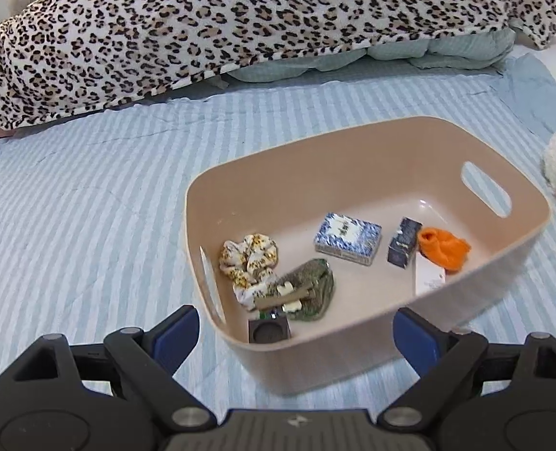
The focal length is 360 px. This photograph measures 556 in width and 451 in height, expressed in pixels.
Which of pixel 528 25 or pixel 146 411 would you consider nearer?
pixel 146 411

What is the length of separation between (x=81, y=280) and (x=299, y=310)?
0.26m

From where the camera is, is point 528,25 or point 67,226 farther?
point 528,25

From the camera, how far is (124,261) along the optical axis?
390 millimetres

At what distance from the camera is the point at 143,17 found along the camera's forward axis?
0.56 metres

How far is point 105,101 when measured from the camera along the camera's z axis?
0.65 meters

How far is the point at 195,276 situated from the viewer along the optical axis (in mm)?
237

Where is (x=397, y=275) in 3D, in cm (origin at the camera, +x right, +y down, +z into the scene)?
(12.2, 5.1, 35.4)

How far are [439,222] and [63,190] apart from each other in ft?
1.79

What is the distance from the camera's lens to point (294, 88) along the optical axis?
0.67 m

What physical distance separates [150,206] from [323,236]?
23.1 cm

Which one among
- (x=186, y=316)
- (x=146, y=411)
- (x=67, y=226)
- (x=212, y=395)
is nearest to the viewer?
(x=146, y=411)

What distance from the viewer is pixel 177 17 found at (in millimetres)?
557

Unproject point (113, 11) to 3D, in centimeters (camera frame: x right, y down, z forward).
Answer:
(-32.7, -41.6, 56.4)

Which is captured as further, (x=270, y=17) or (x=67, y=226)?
(x=270, y=17)

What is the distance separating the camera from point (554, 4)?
535 millimetres

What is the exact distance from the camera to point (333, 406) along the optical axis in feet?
0.87

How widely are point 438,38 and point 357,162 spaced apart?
0.44m

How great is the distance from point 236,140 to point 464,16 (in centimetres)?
52.0

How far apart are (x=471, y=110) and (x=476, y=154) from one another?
310 mm

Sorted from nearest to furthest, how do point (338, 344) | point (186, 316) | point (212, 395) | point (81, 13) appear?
point (186, 316)
point (338, 344)
point (212, 395)
point (81, 13)

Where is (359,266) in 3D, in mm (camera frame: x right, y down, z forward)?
(85, 43, 369)

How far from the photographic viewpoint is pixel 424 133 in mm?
372
